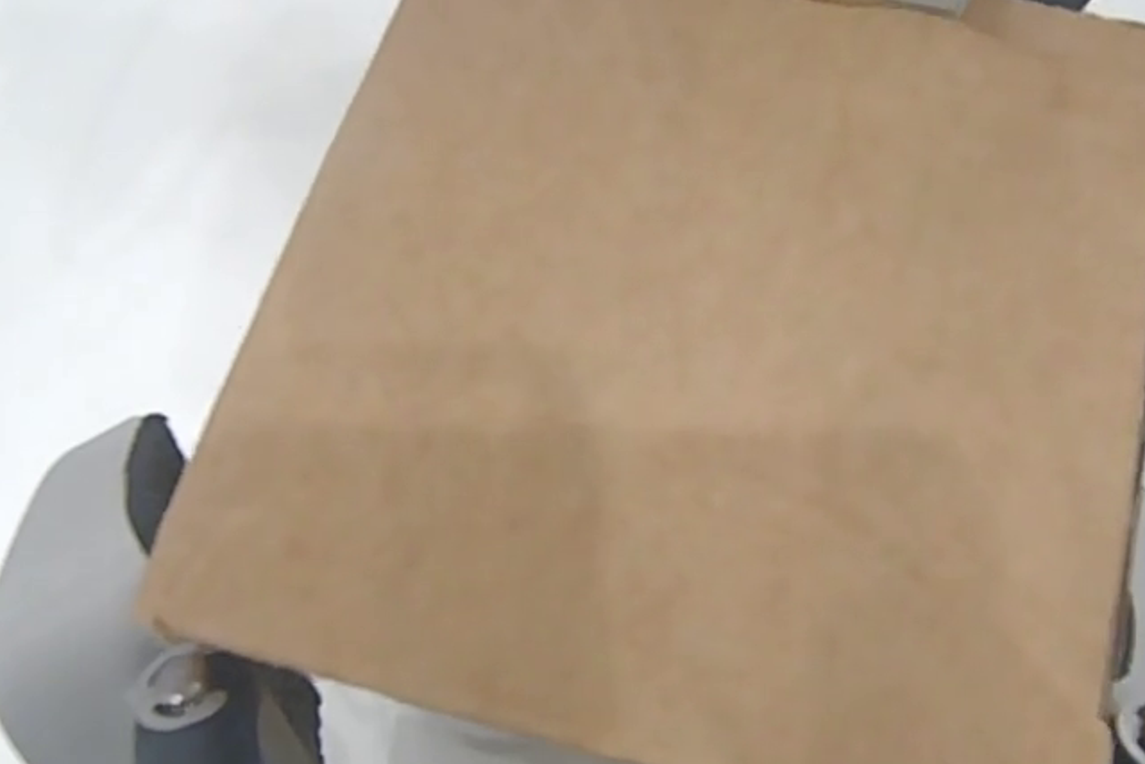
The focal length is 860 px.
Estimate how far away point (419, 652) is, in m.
0.068
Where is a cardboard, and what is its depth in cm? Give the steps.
Position in the image: (691, 383)
Edges: (284, 253), (1141, 465)
Span in the image = sqrt((1141 - 284)^2 + (465 - 253)^2) = 883 px
Actual span ≈ 7.9 cm
Distance = focal length * actual span / span in the image = 860 * 7.9 / 883 = 7.7 cm
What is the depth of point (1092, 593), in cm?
7.1
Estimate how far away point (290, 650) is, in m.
0.067
